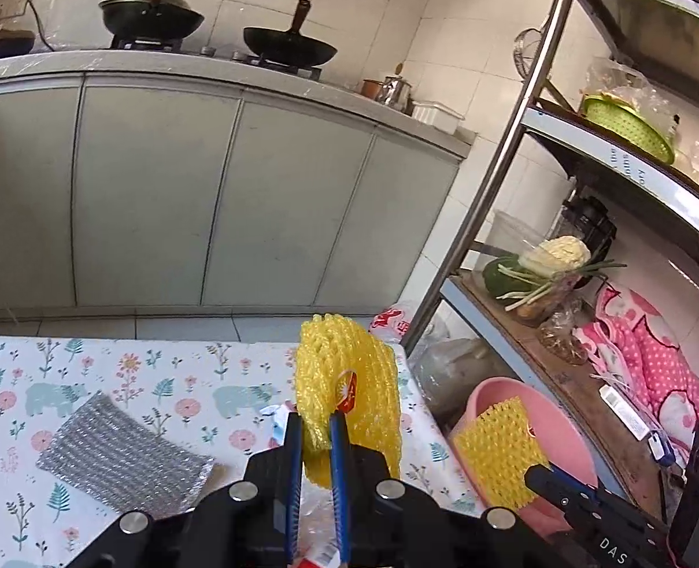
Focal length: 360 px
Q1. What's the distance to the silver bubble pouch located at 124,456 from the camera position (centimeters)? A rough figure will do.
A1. Roughly 21 centimetres

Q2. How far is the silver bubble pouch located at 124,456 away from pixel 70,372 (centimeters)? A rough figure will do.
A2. Roughly 11 centimetres

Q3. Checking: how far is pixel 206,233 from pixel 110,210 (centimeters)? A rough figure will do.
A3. Roughly 28 centimetres

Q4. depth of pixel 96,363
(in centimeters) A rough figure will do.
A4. Roughly 27 centimetres

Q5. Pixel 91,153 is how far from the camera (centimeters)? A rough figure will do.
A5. Roughly 65 centimetres

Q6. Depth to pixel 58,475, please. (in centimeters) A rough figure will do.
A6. Roughly 17 centimetres

